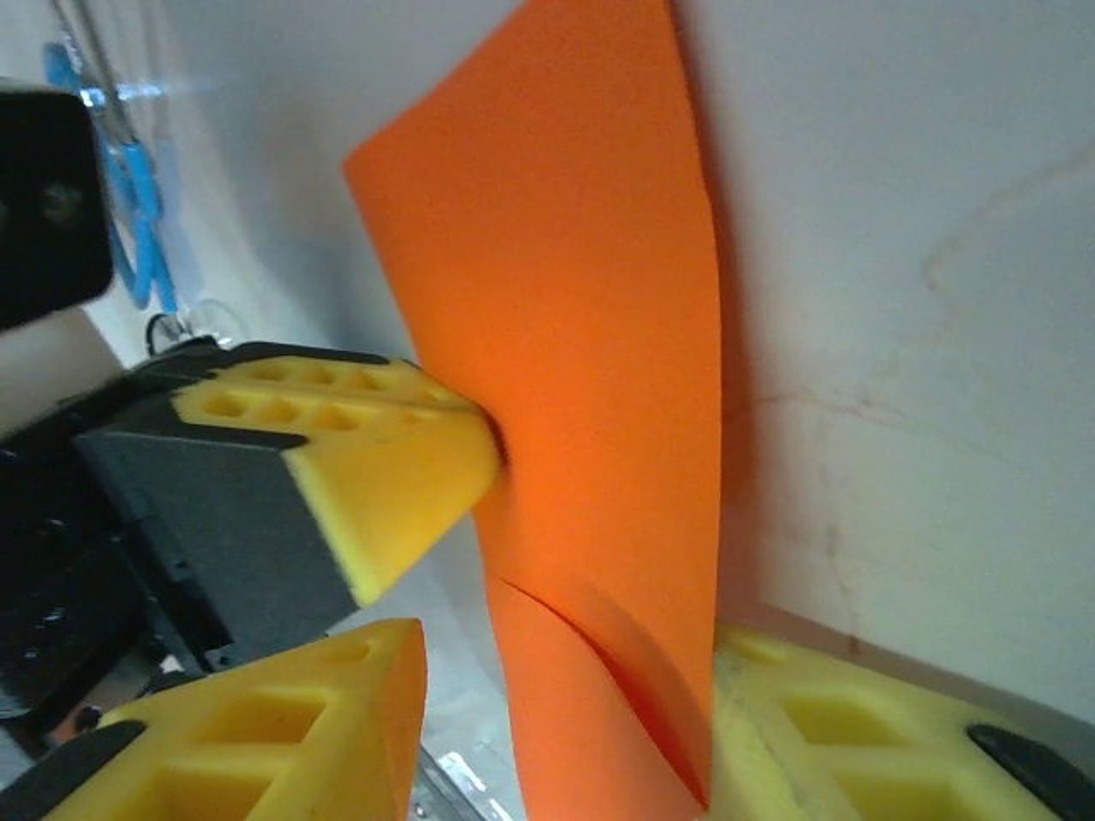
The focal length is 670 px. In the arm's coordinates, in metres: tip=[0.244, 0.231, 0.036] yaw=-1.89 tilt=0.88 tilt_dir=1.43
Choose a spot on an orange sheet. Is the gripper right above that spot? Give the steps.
Orange sheet: pixel (534, 204)
Going straight down, the gripper lands at: (657, 577)
Gap right in the picture ~ -0.036 m
Gap up in the picture ~ 0.049 m
Picture right, in the arm's axes = (cos(yaw), sin(yaw)) = (cos(-1.89), sin(-1.89)) = (-0.314, -0.949)
Picture up, in the arm's axes = (-sin(yaw), cos(yaw)) = (0.949, -0.314)
Move = gap right * picture right + gap up * picture up = -0.036 * (-0.314, -0.949) + 0.049 * (0.949, -0.314) = (0.058, 0.019) m
Goal = tip + move = (0.244, 0.231) + (0.058, 0.019) = (0.302, 0.250) m
Distance to move = sqrt(0.058**2 + 0.019**2) = 0.061 m
Lined up (within 0.02 m)? 0.061 >= 0.02, so no
